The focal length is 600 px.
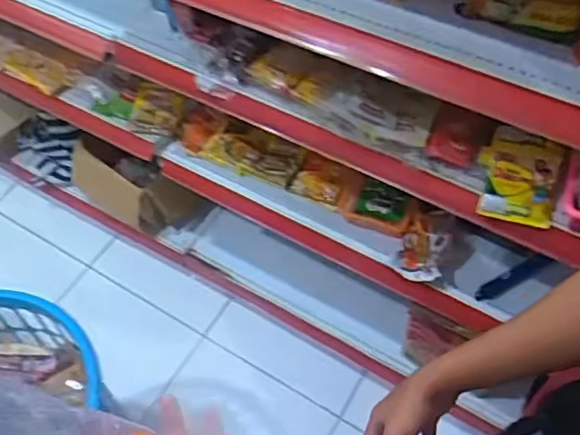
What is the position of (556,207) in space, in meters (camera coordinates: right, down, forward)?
(0.347, -0.013, 0.772)

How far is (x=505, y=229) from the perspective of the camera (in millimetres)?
781

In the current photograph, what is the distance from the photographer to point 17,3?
3.741 ft

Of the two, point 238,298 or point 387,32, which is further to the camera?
point 238,298

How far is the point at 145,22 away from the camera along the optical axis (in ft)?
3.536

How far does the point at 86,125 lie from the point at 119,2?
0.378 metres

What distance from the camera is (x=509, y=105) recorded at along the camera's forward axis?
0.638 metres

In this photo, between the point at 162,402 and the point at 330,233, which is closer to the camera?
the point at 330,233

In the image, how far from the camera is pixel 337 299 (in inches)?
57.43

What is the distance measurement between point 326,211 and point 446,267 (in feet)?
0.823

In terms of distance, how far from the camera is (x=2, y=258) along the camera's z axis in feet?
5.672

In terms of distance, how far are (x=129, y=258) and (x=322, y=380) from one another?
63.7 centimetres

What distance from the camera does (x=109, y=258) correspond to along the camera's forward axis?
66.58 inches

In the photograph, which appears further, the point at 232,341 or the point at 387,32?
the point at 232,341

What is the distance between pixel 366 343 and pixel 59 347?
67.0 cm

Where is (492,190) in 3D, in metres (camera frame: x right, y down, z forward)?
(0.268, -0.036, 0.789)

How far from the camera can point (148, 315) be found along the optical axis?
1592mm

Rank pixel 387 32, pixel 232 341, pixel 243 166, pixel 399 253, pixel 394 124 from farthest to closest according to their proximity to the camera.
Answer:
pixel 232 341, pixel 243 166, pixel 399 253, pixel 394 124, pixel 387 32

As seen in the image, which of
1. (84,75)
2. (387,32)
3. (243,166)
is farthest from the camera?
(84,75)

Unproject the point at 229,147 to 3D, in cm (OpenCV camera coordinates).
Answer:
(-12.3, -14.3, 123.2)

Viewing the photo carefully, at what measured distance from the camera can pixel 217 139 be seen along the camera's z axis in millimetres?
1243

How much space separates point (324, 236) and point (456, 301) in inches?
10.71

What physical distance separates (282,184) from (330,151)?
31.3 cm
